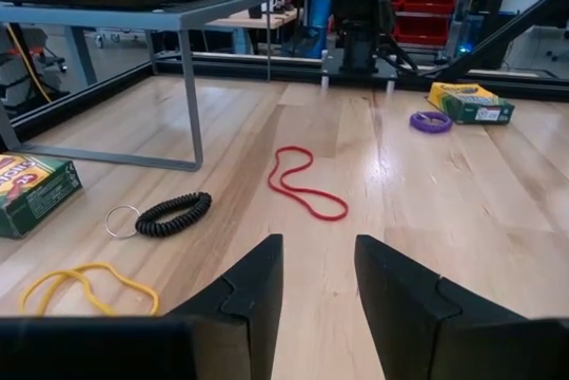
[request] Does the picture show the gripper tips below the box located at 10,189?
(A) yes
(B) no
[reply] (A) yes
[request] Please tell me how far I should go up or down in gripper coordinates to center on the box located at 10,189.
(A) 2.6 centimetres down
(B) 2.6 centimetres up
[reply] (A) 2.6 centimetres down
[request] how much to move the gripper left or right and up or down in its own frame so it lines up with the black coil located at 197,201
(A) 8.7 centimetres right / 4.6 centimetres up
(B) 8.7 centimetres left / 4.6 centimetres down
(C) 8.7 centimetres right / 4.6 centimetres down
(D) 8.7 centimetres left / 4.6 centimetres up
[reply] (B) 8.7 centimetres left / 4.6 centimetres down
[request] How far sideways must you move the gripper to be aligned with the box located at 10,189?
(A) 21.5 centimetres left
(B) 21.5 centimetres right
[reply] (A) 21.5 centimetres left
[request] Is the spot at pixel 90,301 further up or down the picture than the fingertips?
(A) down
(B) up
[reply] (A) down
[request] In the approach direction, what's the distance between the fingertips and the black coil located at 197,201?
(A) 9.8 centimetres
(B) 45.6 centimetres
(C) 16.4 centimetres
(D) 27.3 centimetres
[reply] (C) 16.4 centimetres
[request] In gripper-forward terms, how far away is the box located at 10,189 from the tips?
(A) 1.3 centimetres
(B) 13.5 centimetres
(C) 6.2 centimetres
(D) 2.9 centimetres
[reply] (B) 13.5 centimetres
